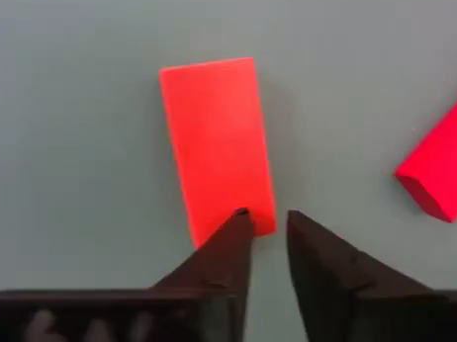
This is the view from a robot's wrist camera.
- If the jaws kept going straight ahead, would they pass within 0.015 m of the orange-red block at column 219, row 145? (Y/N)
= N
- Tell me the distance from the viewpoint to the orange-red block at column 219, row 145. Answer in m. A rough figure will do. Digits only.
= 0.11
